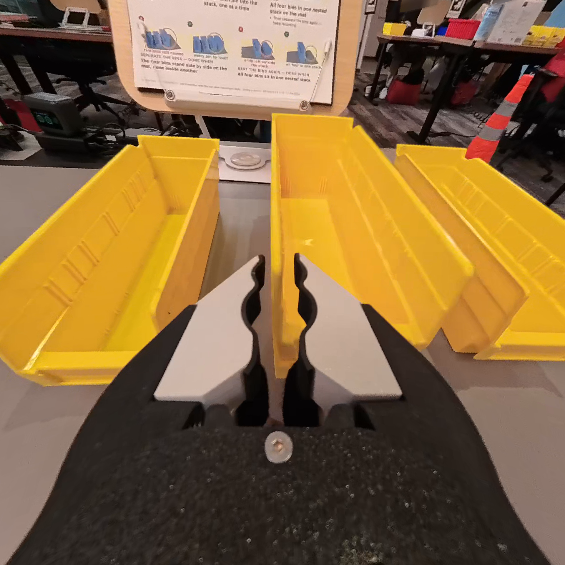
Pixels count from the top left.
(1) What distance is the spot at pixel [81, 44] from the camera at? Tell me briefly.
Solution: About 1723 mm.
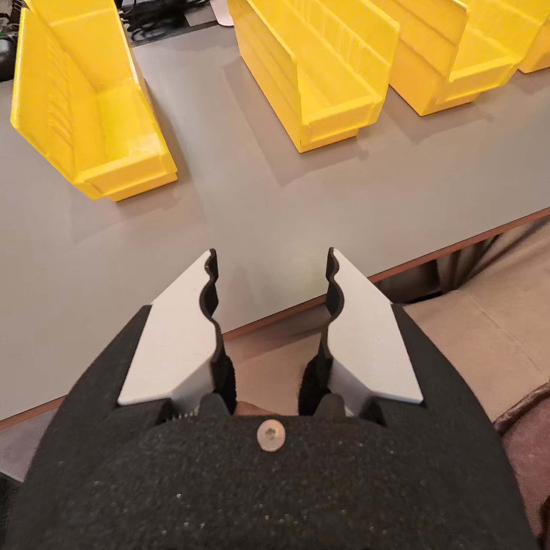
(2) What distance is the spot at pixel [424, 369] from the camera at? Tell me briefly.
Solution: About 68 mm.
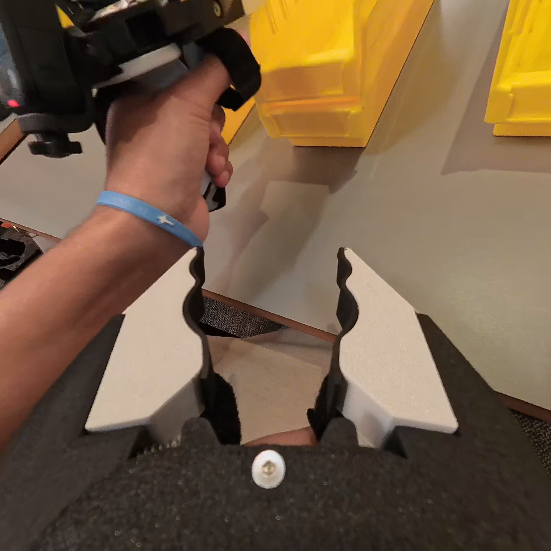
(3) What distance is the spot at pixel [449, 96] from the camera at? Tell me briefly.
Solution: About 257 mm.
